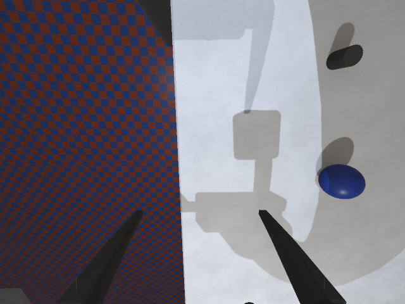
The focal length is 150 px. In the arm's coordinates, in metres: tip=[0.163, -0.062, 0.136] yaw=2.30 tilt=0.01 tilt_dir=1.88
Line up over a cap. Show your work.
Cap: pixel (345, 57)
Where the gripper would land: (200, 171)
Error right in the picture ≈ 0.122 m
Error up in the picture ≈ 0.117 m
Picture right, in the arm's axes = (cos(yaw), sin(yaw)) = (cos(2.30), sin(2.30)) = (-0.666, 0.746)
Picture up, in the arm's axes = (-sin(yaw), cos(yaw)) = (-0.746, -0.666)
Move = error right × picture right + error up × picture up = 0.122 × (-0.666, 0.746) + 0.117 × (-0.746, -0.666) = (-0.169, 0.013) m
New position = tip + move = (0.163, -0.062) + (-0.169, 0.013) = (-0.006, -0.049) m
Distance to move = √((-0.169)² + 0.013²) = 0.169 m
Lined up before the move (within 0.02 m)? 0.169 ≥ 0.02, so no
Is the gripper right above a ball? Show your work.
Ball: pixel (341, 181)
Where the gripper would land: (200, 171)
Error right in the picture ≈ 0.146 m
Error up in the picture ≈ 0.005 m, ignoring height (the point only appears below the landing spot because of the viewpoint)
Picture right, in the arm's axes = (cos(yaw), sin(yaw)) = (cos(2.30), sin(2.30)) = (-0.666, 0.746)
Picture up, in the arm's axes = (-sin(yaw), cos(yaw)) = (-0.746, -0.666)
Move = error right × picture right + error up × picture up = 0.146 × (-0.666, 0.746) + 0.005 × (-0.746, -0.666) = (-0.101, 0.106) m
New position = tip + move = (0.163, -0.062) + (-0.101, 0.106) = (0.062, 0.044) m
Distance to move = √((-0.101)² + 0.106²) = 0.146 m
Lined up (within 0.02 m)? 0.146 ≥ 0.02, so no
